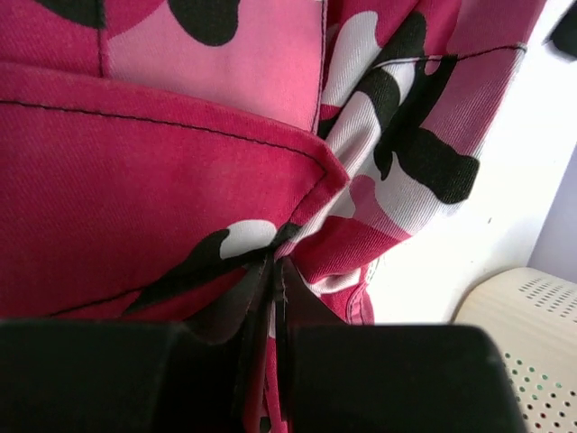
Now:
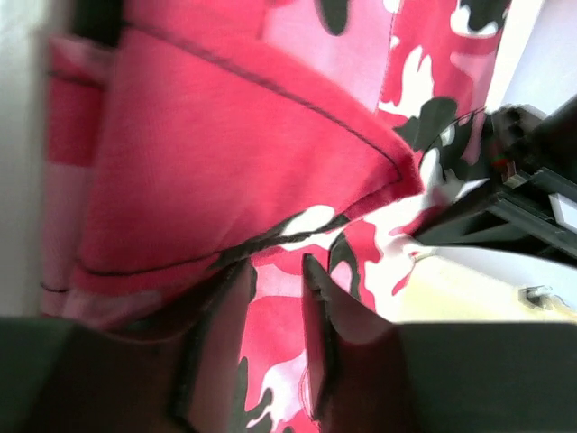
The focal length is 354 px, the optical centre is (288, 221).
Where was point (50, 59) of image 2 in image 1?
out of view
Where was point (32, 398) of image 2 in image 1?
on the gripper
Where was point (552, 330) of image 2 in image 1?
on the gripper
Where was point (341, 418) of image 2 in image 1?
on the gripper
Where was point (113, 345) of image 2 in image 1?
on the gripper
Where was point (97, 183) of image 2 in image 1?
out of view
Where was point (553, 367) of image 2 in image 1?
on the gripper
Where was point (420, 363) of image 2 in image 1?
on the gripper
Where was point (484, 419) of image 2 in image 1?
on the gripper
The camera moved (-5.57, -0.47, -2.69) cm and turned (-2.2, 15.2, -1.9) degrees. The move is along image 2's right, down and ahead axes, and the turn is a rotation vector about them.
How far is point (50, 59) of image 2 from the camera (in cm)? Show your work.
Same point in image 1: out of view, so can't triangulate
Depth by eye ≈ 7.0 cm
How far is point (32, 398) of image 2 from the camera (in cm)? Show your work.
Same point in image 1: it moves with the camera, so can't triangulate
Depth by eye ≈ 3.0 cm
